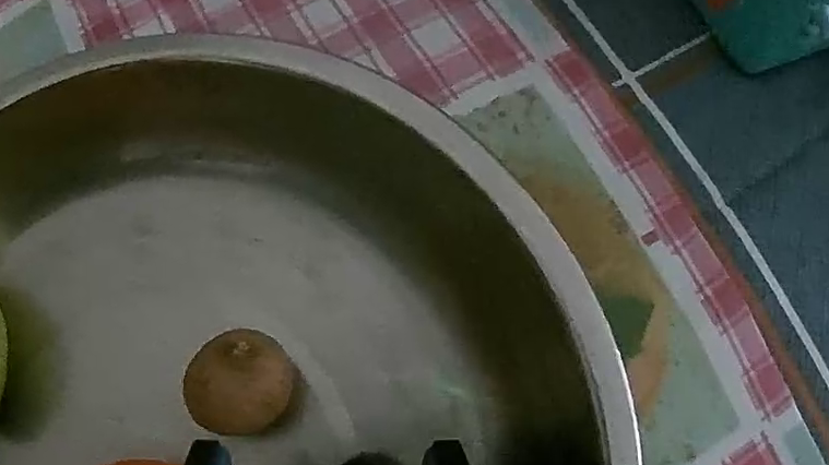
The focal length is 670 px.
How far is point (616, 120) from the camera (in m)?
0.176
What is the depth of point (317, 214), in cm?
17.8
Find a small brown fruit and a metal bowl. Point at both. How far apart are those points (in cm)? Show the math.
Small brown fruit: at (241, 378), depth ≈ 14.9 cm
Metal bowl: at (144, 201), depth ≈ 18.8 cm
Gap in the image plane ≈ 5.6 cm
Depth gap = 18.8 − 14.9 = 3.9 cm
Total distance = √(gap in the image plane² + depth gap²) = √(5.6² + 3.9²) = 6.8 cm
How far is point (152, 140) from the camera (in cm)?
18.3
